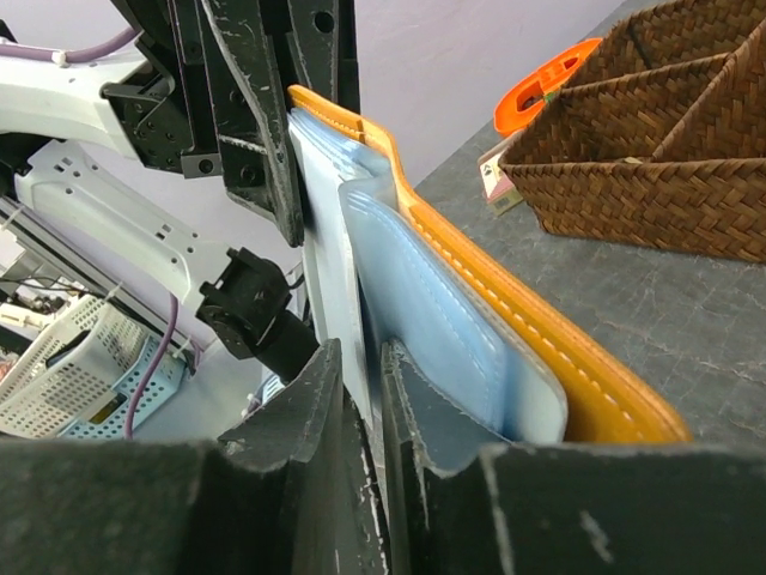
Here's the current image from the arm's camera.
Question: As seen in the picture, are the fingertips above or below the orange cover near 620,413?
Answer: Above

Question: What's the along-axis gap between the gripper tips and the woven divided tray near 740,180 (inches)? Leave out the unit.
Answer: 4.9

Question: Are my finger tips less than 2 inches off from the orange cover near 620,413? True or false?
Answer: False

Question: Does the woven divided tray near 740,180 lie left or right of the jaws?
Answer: right

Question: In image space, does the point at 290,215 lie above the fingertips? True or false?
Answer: True

